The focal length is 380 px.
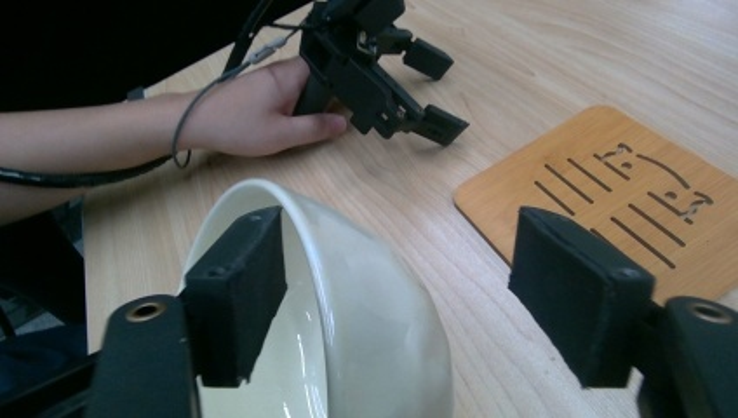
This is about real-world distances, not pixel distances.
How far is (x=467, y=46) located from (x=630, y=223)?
228 mm

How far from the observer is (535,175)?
0.858 ft

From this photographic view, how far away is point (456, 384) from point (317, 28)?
233 mm

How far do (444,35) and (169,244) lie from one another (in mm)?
328

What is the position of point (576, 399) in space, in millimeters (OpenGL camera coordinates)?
(104, -95, -186)

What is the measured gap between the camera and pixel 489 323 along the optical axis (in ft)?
0.71

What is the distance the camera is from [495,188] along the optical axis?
10.34 inches

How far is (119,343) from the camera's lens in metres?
0.06

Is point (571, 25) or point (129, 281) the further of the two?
point (571, 25)

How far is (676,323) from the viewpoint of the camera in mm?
60

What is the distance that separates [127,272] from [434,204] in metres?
0.25

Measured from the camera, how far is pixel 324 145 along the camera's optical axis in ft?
1.10

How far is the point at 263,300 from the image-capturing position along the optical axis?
83mm

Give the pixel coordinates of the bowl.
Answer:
(348,295)

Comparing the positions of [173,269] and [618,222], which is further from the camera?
[173,269]

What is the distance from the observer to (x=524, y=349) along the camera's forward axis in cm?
20.5

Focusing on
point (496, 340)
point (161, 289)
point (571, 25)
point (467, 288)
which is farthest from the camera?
point (571, 25)

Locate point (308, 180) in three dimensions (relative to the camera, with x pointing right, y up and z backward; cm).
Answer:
(-4.9, 2.4, -31.5)
